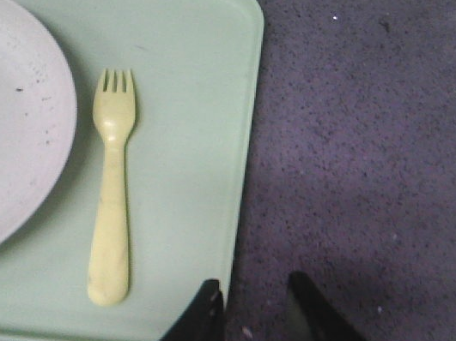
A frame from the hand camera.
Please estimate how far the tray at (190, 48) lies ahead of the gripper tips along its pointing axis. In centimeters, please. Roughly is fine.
22 cm
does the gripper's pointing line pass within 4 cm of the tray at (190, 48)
no
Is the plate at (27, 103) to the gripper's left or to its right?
left
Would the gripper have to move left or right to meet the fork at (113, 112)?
left
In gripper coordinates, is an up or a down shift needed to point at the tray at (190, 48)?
up
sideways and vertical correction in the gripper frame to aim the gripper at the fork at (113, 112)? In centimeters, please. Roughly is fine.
left by 9 cm, up by 2 cm
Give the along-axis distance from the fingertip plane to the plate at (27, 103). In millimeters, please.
176 mm
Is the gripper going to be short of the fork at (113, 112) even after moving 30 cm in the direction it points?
no
